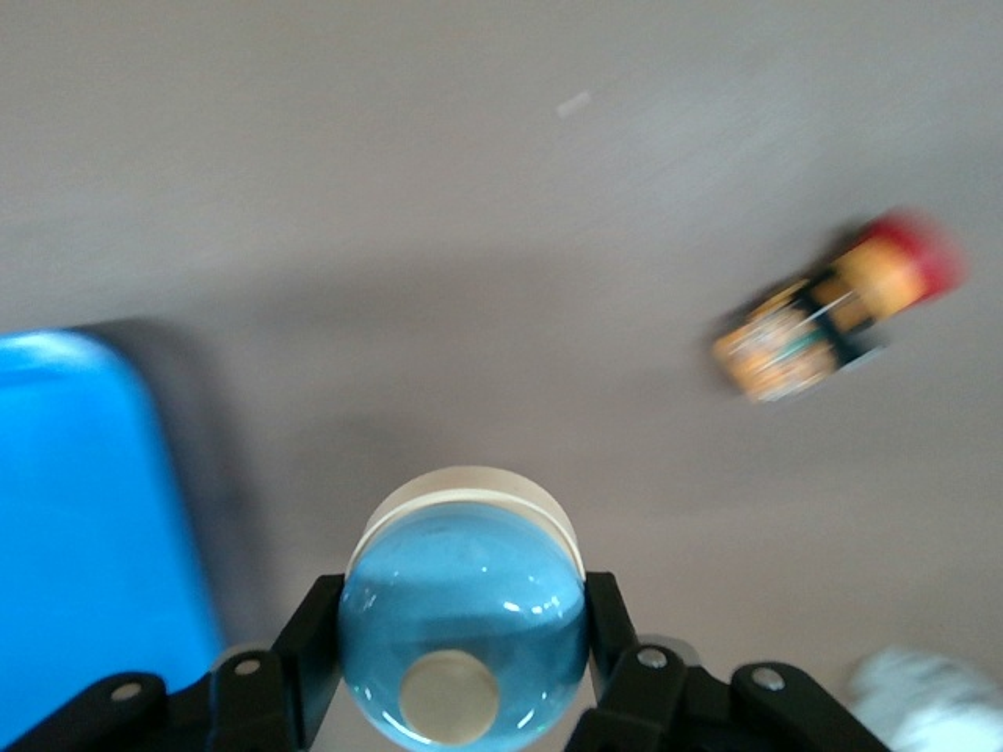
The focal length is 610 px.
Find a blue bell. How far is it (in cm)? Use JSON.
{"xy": [463, 636], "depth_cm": 12.5}
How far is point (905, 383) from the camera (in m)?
0.26
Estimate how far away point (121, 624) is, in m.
0.30
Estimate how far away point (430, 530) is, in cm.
13.5
